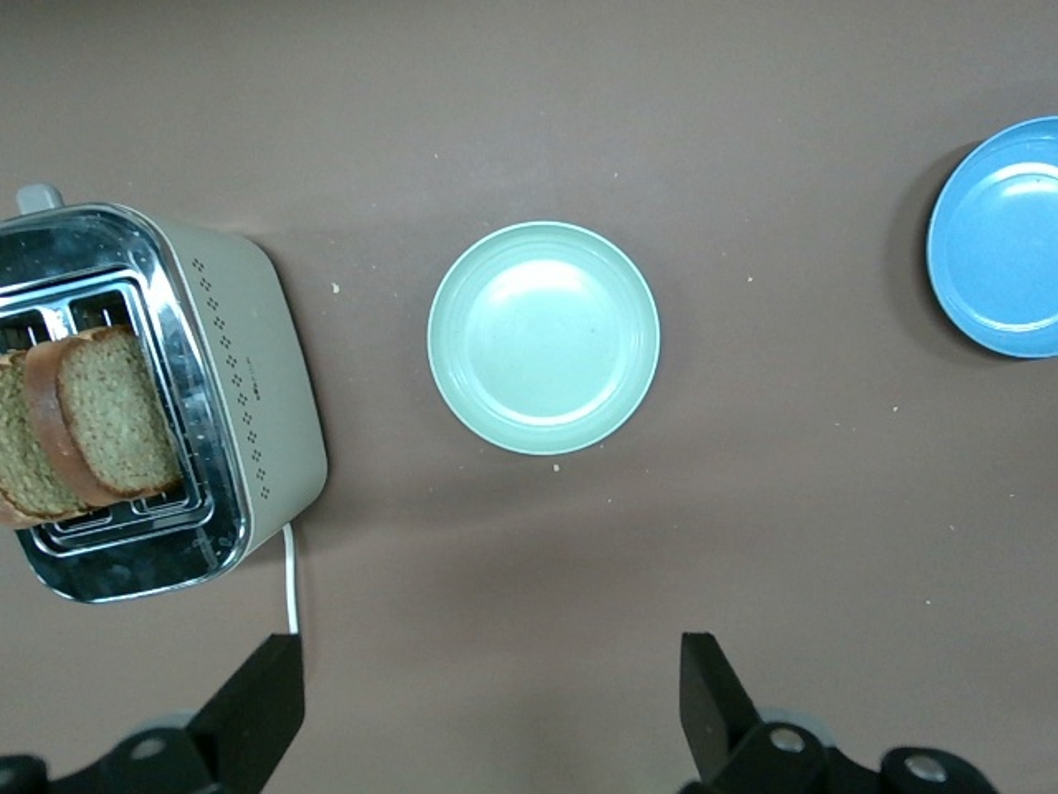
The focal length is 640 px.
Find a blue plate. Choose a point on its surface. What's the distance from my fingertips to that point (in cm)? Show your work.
Where the fingertips would meet: at (494, 646), depth ≈ 16.4 cm
Blue plate: at (1000, 240), depth ≈ 54.3 cm
Forward = object depth − fingertip depth = 54.3 − 16.4 = 37.9 cm
Right of the fingertips ≈ 41.0 cm
Down from the fingertips ≈ -20.2 cm
Distance = √(forward² + right² + down²) = √(37.9² + 41.0² + (-20.2)²) = 59.4 cm
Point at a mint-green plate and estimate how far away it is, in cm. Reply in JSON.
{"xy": [544, 339], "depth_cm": 56.2}
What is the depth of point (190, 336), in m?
0.393
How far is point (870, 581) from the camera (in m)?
0.599
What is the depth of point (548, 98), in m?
0.540
